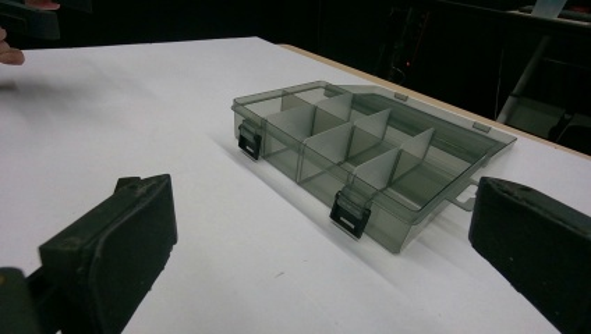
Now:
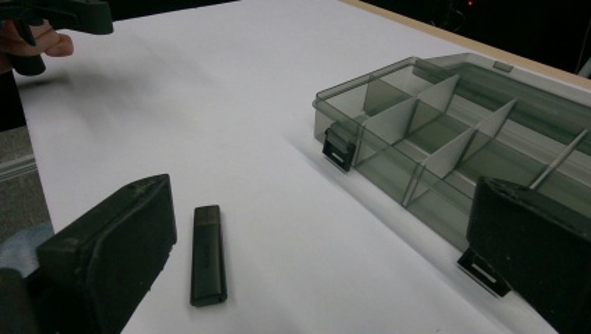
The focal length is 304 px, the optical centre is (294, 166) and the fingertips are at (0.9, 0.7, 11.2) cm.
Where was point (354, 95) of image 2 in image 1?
[270, 105]
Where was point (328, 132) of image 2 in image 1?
[241, 128]
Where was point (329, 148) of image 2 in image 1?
[244, 142]
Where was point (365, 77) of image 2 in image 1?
[279, 91]
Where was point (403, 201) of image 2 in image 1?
[296, 178]
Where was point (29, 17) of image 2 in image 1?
out of view
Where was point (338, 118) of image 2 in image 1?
[249, 116]
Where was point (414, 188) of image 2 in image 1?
[301, 164]
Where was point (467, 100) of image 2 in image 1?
[361, 113]
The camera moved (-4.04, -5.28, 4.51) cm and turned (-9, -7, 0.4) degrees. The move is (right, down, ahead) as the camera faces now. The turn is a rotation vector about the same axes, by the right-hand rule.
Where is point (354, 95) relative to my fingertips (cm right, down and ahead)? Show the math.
Match in image 1: (270, 105)
Lens distortion: small
With the camera's turn undone = (270, 105) rotated by (9, 7, -0.4) degrees = (306, 53)
Disparity in x = 306 − 354 = -48 px
Pixels from centre = 306 − 294 = 12 px
Depth = (focal length × move right − pixels from centre × move ahead) ÷ disparity = (304 × (-4.04) − 12 × 4.51) ÷ (-48) = (-1228.16 − 54.12) ÷ (-48) = -1282.28 ÷ (-48) = 26.7 cm
Right of the camera = (x − centre x) × depth ÷ focal length = (354 − 294) × 26.7 ÷ 304 = 5.3 cm
Down from the camera = (y − centre y) × depth ÷ focal length = (95 − 166) × 26.7 ÷ 304 = -6.2 cm
Offset = (right, down, depth) − fingertips = (5.3, -6.2, 26.7) − (0.9, 0.7, 11.2) = (4.4, -6.9, 15.5) cm
Would closing now pinch that exact spot? no
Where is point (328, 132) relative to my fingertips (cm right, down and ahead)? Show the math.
Match in image 1: (241, 128)
Lens distortion: small
With the camera's turn undone = (241, 128) rotated by (9, 7, -0.4) degrees = (277, 79)
Disparity in y = 79 − 132 = -53 px
Pixels from centre = 79 − 166 = -87 px
Depth = (focal length × move down − pixels from centre × move ahead) ÷ disparity = (304 × (-5.28) − (-87) × 4.51) ÷ (-53) = (-1605.12 − (-392.37)) ÷ (-53) = -1212.75 ÷ (-53) = 22.9 cm
Right of the camera = (x − centre x) × depth ÷ focal length = (328 − 294) × 22.9 ÷ 304 = 2.6 cm
Down from the camera = (y − centre y) × depth ÷ focal length = (132 − 166) × 22.9 ÷ 304 = -2.6 cm
Offset = (right, down, depth) − fingertips = (2.6, -2.6, 22.9) − (0.9, 0.7, 11.2) = (1.7, -3.3, 11.7) cm
Would closing now pinch that exact spot? no
